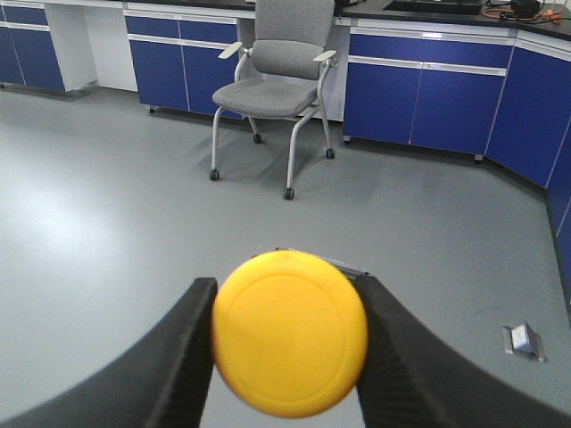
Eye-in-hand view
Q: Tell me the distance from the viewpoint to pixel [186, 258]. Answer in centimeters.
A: 179.5 centimeters
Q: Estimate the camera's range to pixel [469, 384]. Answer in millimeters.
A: 70 millimeters
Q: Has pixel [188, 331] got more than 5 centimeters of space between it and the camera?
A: yes
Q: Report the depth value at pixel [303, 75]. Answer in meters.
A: 2.377 meters
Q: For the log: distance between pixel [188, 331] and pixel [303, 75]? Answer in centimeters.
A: 239.5 centimeters
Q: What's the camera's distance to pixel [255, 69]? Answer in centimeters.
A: 245.8 centimeters
